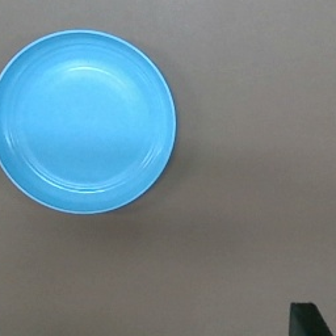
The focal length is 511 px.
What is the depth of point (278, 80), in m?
0.56
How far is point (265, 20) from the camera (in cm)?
55.3
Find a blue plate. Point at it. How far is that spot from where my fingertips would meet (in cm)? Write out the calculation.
Where the fingertips would meet: pixel (141, 313), depth ~ 16.4 cm
Blue plate: pixel (81, 122), depth ~ 55.8 cm
Ahead = object depth - fingertip depth = 55.8 - 16.4 = 39.4 cm
Right of the fingertips ~ -9.0 cm
Down from the fingertips ~ -6.1 cm
Straight-line distance = sqrt(ahead**2 + right**2 + down**2) = sqrt(39.4**2 + (-9.0)**2 + (-6.1)**2) = 40.9 cm
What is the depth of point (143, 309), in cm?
59.8
